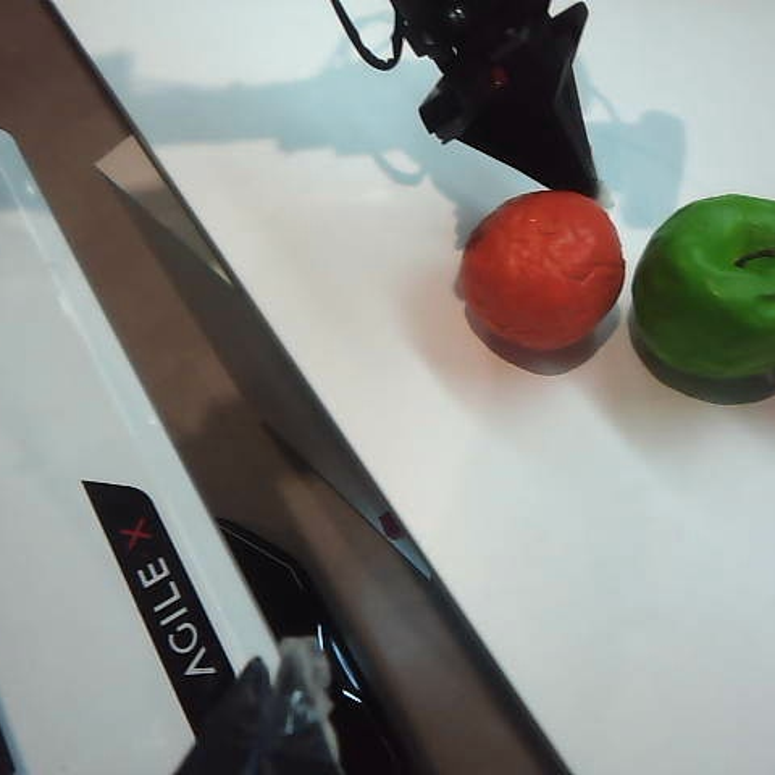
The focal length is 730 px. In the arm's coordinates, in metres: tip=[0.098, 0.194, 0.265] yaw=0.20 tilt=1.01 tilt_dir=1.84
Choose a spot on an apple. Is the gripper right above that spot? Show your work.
Apple: pixel (735, 273)
Spot straight below the gripper: (419, 738)
Error right in the image: about 0.148 m
Error up in the image: about 0.169 m
Image right, in the arm's axes = (cos(yaw), sin(yaw)) = (cos(0.20), sin(0.20)) = (0.980, 0.199)
Image up, in the arm's axes = (-sin(yaw), cos(yaw)) = (-0.199, 0.980)
Move = error right * image right + error up * image up = 0.148 * (0.980, 0.199) + 0.169 * (-0.199, 0.980) = (0.111, 0.195) m
New position = tip + move = (0.098, 0.194) + (0.111, 0.195) = (0.209, 0.389) m
Distance to move = sqrt(0.111^2 + 0.195^2) = 0.224 m
Lined up (within 0.02 m)? 0.224 >= 0.02, so no
